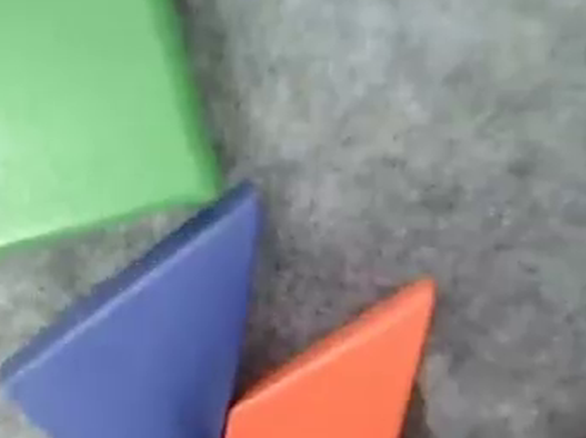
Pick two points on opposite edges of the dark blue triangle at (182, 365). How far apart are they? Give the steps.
True span ≈ 2.7 cm
Edge pixels: (117, 274), (222, 421)
Span in the image = sqrt((222 - 117)^2 + (421 - 274)^2) = 181 px
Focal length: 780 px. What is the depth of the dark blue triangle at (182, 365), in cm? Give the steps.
Distance from the camera = focal length * true span / span in the image = 780 * 2.7 / 181 = 11.6 cm
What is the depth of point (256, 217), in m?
0.10
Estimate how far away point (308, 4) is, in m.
0.10
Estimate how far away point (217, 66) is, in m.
0.10
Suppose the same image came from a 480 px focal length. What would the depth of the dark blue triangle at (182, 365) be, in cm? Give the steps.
Distance from the camera = focal length * true span / span in the image = 480 * 2.7 / 181 = 7.2 cm
